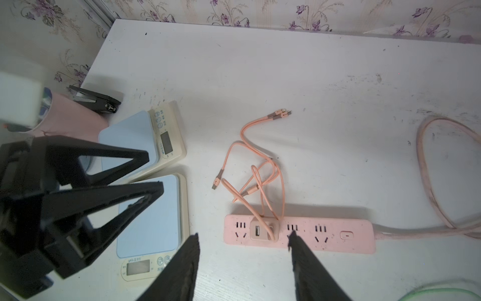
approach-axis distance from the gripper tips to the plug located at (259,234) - 12.2 centimetres.
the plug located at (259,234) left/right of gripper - Right.
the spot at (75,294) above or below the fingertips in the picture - Below.
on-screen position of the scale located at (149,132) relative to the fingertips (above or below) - Above.
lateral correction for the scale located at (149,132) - Left.
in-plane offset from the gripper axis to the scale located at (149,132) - 20.0 centimetres left, 4.1 centimetres down.
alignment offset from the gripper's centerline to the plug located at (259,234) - 2.6 centimetres right, 14.6 centimetres down.
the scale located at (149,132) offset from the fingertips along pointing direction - 27.2 centimetres.
